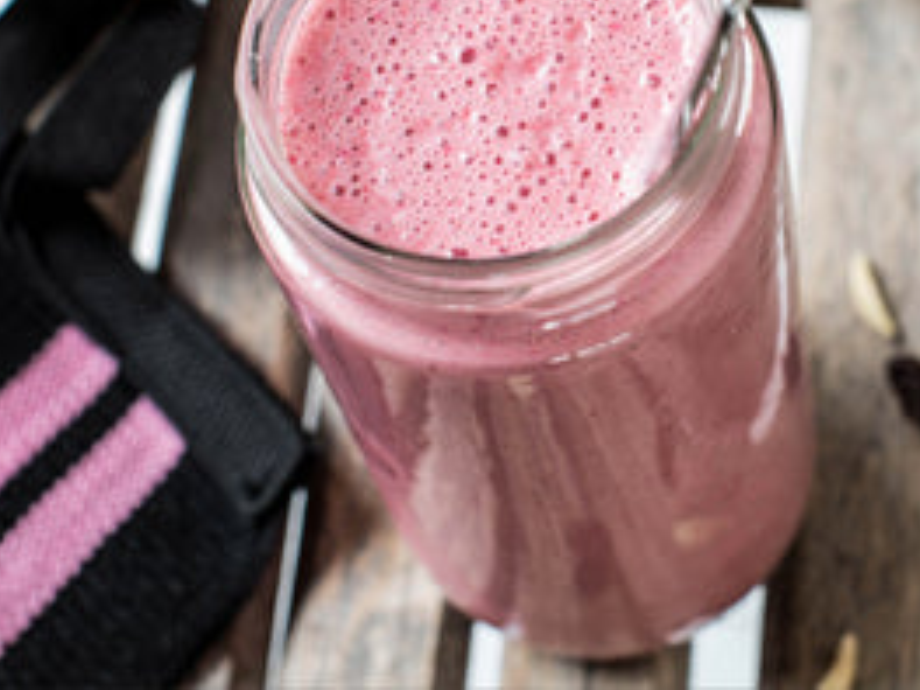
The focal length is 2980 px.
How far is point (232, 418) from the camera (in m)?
0.62
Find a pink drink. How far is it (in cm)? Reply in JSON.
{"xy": [536, 246], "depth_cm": 45.9}
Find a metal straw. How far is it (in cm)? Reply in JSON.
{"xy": [718, 36], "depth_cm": 44.6}
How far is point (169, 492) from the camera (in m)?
0.62
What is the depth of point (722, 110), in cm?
45.0
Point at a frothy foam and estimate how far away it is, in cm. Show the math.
Location: (487, 78)
Opposite edges: (288, 148), (697, 5)
Apparent size = √((697 - 288)² + (148 - 5)²) = 433 px
Physical size ≈ 6.9 cm
Depth = focal length × physical size / apparent size = 2980 × 6.9 / 433 = 47.5 cm
